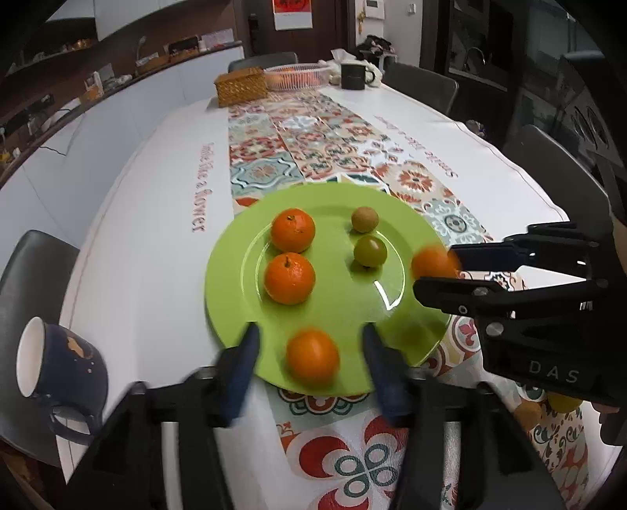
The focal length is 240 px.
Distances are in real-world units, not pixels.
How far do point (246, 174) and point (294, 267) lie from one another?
22.0 cm

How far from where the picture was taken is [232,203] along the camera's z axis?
291 mm

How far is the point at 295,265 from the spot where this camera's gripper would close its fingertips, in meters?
0.060

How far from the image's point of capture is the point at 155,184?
350 millimetres

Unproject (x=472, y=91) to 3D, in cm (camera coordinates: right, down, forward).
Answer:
(144.7, -157.6, 135.5)

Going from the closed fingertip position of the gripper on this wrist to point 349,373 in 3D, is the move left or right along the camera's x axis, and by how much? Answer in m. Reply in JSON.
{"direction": "right", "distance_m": 0.026}

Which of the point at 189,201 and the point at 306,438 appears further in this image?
the point at 189,201

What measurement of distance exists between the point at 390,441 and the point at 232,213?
283mm

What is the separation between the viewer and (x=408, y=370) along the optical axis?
0.077 m

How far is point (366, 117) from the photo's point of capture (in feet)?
1.516

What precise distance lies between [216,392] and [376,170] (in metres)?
0.332

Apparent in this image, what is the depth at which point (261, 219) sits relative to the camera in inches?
9.50

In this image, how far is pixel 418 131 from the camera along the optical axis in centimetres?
41.9

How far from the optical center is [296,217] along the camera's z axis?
0.688 feet

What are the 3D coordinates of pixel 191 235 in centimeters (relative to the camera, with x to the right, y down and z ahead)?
(-14.2, -3.7, 26.1)

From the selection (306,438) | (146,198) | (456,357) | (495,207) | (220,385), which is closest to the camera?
(220,385)

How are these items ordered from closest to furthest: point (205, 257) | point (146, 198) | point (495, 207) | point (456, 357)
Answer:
point (456, 357) < point (205, 257) < point (495, 207) < point (146, 198)

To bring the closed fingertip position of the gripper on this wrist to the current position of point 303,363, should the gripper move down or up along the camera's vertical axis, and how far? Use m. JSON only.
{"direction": "down", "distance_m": 0.024}

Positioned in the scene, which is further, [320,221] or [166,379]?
[320,221]

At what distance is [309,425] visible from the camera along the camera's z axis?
144 mm

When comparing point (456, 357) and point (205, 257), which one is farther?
point (205, 257)

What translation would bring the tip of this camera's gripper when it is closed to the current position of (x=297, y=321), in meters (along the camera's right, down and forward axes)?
(-0.011, 0.008, 0.058)

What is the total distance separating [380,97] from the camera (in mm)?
591

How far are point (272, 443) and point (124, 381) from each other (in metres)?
0.153

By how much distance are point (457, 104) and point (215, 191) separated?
88.57 inches

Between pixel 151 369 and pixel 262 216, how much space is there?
0.614 feet

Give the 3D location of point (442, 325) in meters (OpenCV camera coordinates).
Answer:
(0.101, 0.045, 0.161)
